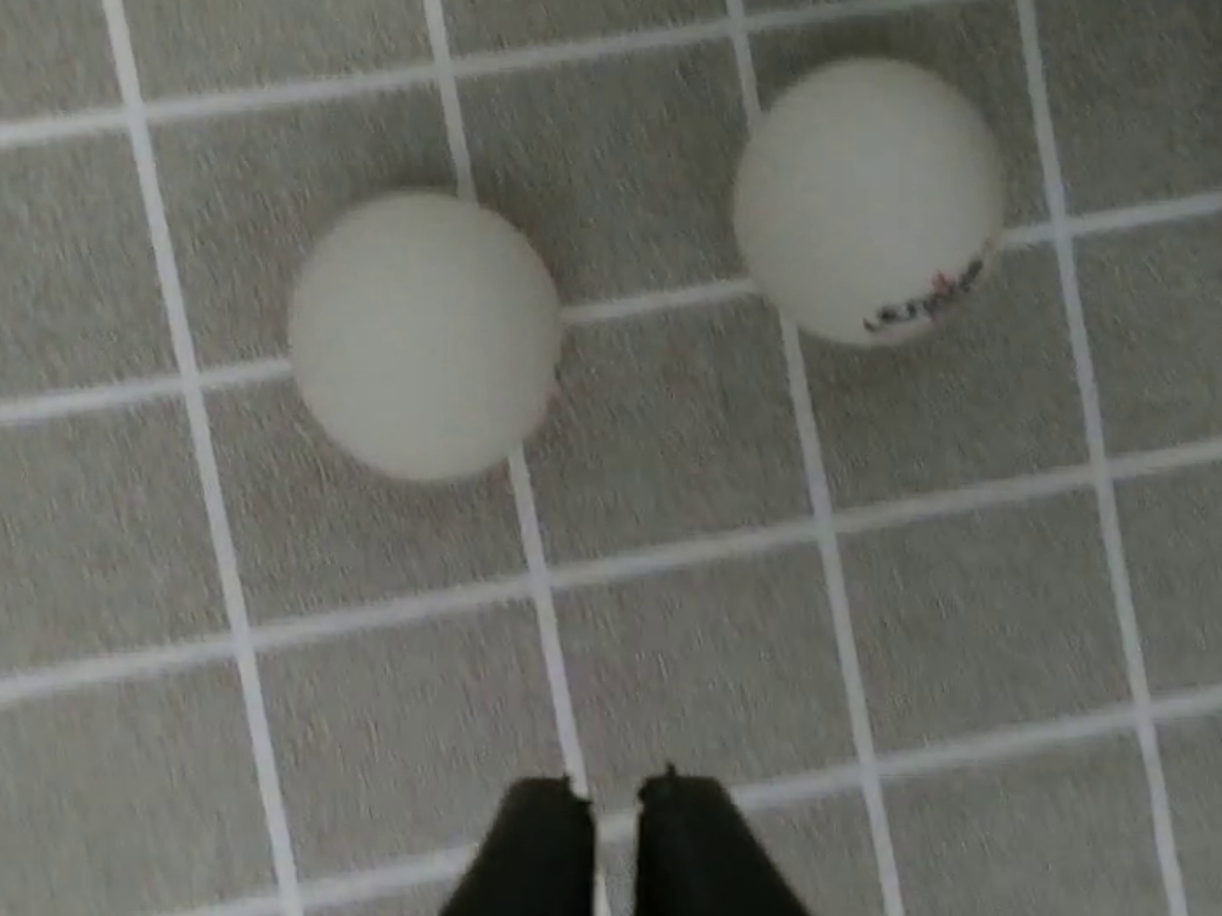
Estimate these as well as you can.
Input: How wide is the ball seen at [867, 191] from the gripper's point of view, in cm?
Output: Best guess: 3.9 centimeters.
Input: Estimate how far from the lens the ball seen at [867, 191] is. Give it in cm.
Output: The camera is 22.1 centimeters from the ball seen at [867, 191].
